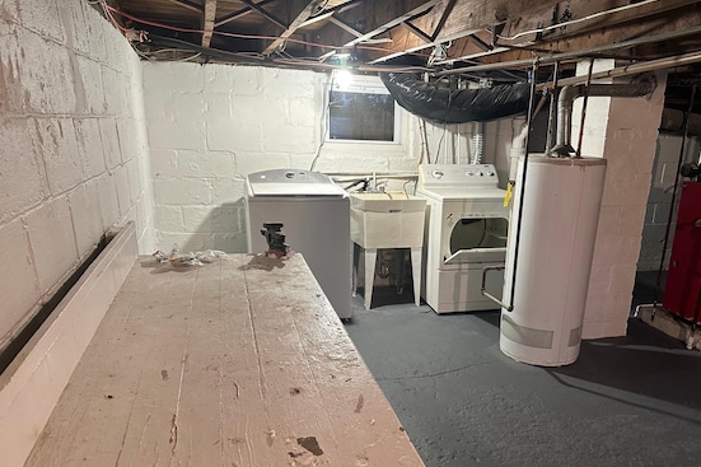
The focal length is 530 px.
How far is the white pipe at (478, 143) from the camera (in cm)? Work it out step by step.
Edges: (479, 122), (477, 164)
Real span: about 36.0 cm
Apparent span = sqrt((479 - 477)^2 + (164 - 122)^2) = 42 px
Depth = focal length * real span / apparent span = 530 * 36.0 / 42 = 454.3 cm
